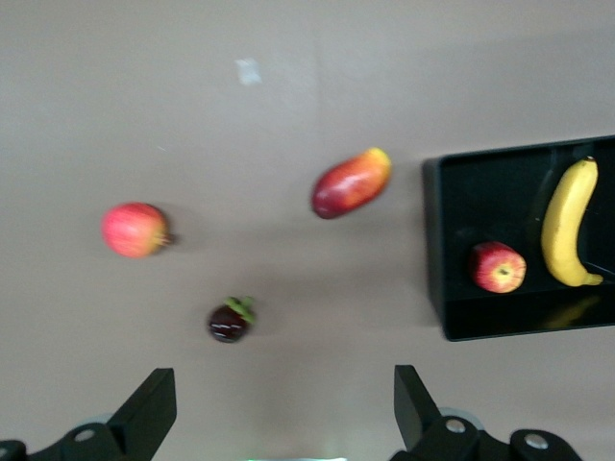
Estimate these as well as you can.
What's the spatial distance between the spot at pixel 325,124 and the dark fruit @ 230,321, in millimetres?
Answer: ~311 mm
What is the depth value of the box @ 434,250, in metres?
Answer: ~0.499 m
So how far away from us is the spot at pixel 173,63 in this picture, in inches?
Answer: ~19.6 in
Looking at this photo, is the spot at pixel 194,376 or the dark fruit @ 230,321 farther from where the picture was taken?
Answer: the spot at pixel 194,376
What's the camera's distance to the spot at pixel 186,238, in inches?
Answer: ~22.0 in
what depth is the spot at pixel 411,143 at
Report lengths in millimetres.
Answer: ~521 mm
